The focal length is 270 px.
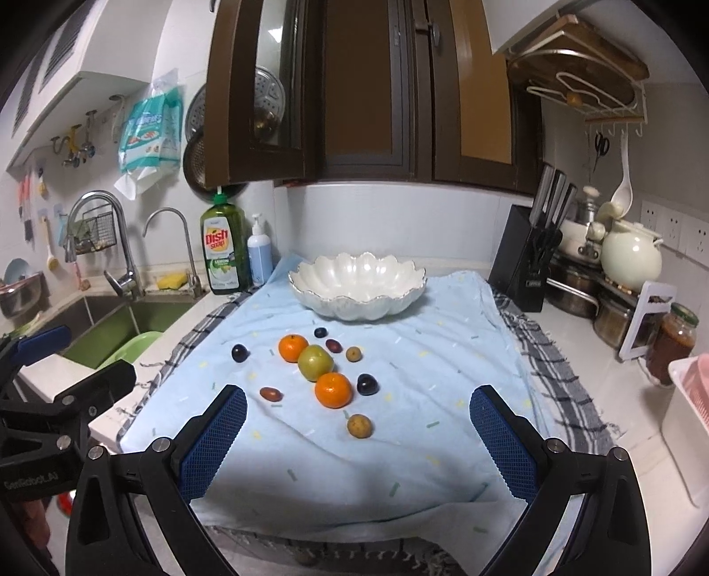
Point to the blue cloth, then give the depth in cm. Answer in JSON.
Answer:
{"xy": [399, 443], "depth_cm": 26.0}

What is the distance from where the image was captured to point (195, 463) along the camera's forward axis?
0.062 metres

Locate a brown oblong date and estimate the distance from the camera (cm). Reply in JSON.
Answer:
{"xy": [270, 393], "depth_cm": 32.0}

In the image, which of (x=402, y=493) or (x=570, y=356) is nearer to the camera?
(x=402, y=493)

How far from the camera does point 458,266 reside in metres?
0.692

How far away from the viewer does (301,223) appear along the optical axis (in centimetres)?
66.8

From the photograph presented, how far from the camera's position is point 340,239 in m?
0.685

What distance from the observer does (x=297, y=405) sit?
0.316 meters

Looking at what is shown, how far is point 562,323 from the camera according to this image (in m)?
0.491

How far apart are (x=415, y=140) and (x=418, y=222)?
0.785 feet

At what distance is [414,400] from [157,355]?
43.6 centimetres

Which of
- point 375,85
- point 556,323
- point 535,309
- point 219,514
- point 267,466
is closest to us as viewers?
point 219,514

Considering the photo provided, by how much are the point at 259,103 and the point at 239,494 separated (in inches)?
30.03

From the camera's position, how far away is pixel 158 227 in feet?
2.201

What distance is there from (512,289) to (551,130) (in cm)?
51.2

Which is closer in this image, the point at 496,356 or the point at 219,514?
the point at 219,514

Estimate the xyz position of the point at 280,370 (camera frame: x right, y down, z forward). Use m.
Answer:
(-0.113, 0.094, 0.377)

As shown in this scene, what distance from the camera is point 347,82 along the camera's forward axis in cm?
61.4

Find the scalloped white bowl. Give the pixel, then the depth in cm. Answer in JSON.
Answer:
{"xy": [357, 284], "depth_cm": 65.1}

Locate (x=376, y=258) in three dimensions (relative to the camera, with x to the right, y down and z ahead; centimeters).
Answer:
(4.8, -12.3, 70.4)

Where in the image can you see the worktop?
(621, 399)

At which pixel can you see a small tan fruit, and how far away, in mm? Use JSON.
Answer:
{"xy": [359, 426], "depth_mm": 268}
